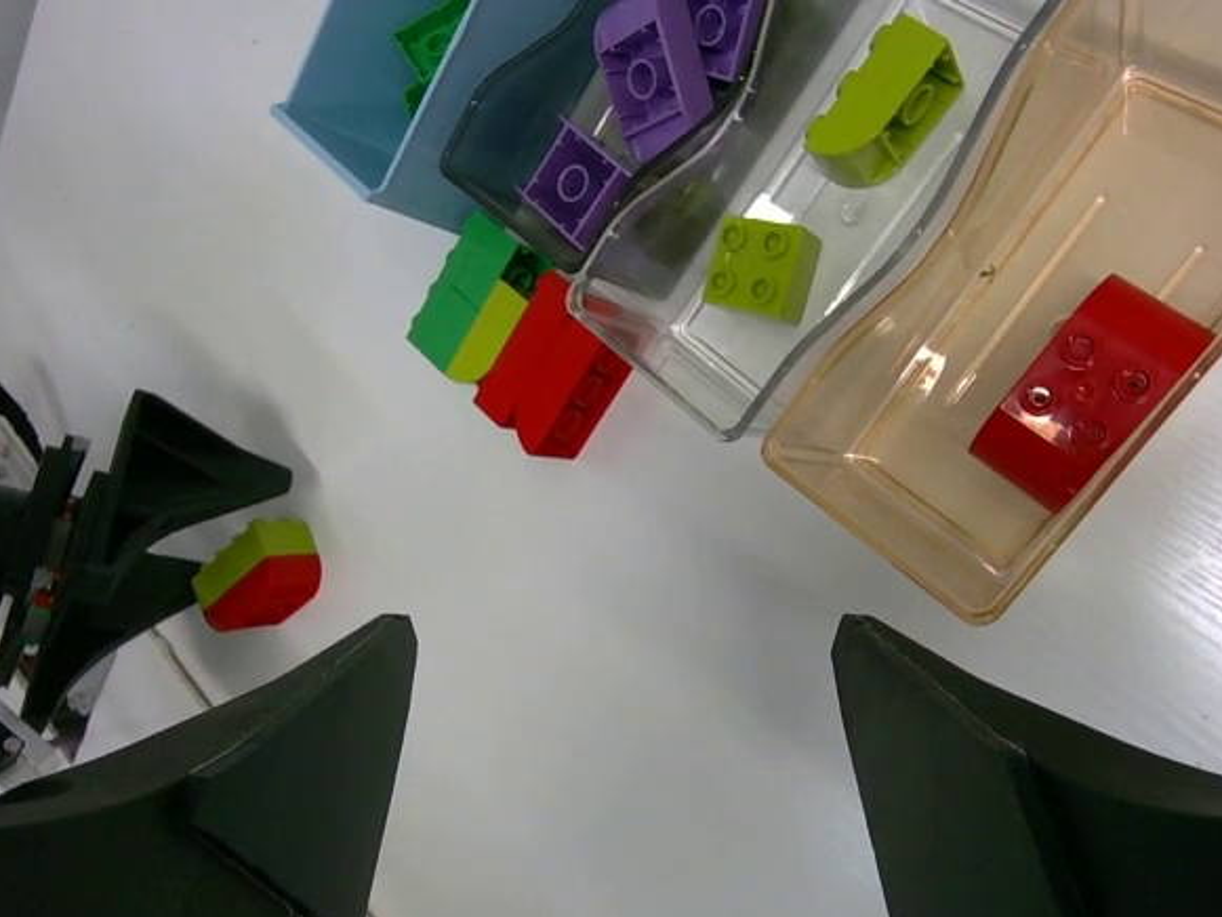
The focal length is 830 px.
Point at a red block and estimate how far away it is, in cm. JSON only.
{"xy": [1124, 348], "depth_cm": 21.7}
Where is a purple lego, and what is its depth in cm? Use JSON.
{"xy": [648, 51], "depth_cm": 29.4}
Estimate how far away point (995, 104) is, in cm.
21.4
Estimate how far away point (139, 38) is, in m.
0.513
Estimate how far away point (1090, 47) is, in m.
0.223
